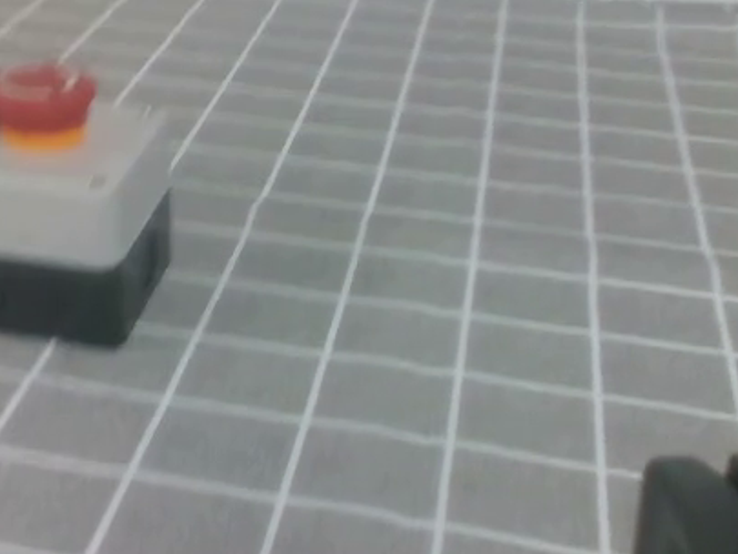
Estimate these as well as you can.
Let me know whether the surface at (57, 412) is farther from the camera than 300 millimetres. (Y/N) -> Y.
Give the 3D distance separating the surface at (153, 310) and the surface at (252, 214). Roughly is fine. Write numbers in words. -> Eighty-five millimetres.
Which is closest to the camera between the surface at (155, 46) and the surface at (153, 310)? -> The surface at (153, 310).
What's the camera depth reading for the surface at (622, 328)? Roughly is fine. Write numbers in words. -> Four hundred twenty-five millimetres.
